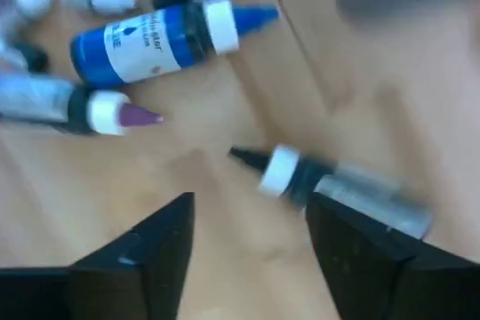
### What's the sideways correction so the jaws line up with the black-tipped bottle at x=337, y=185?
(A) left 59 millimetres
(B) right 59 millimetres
(B) right 59 millimetres

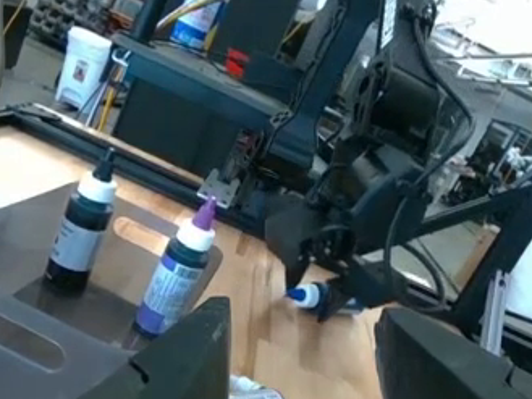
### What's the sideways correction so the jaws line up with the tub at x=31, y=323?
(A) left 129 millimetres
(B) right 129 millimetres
(A) left 129 millimetres

